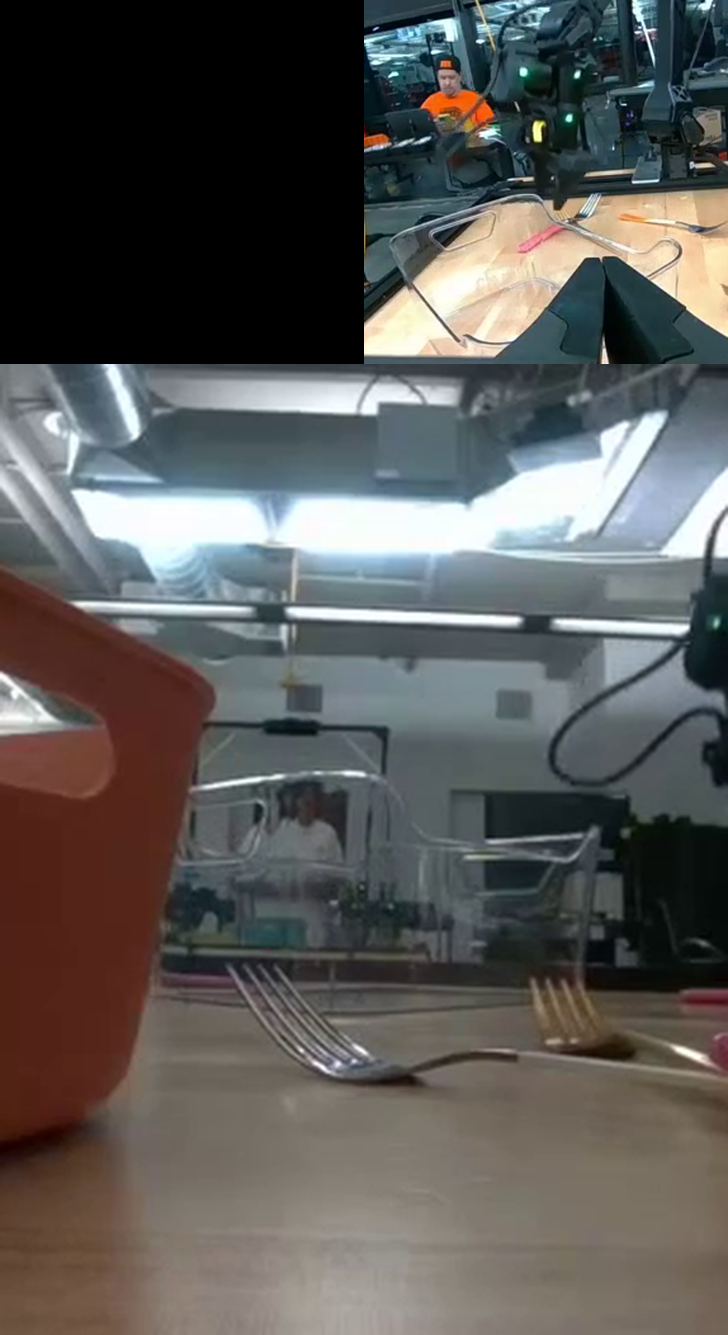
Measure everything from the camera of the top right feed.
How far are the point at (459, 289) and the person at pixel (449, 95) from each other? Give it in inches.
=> 102.8
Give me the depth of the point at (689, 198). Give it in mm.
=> 683
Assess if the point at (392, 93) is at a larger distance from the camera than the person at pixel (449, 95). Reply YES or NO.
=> YES
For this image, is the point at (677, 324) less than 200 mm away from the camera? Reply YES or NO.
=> YES
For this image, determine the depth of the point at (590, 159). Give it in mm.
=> 540
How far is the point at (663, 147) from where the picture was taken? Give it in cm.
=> 74.1
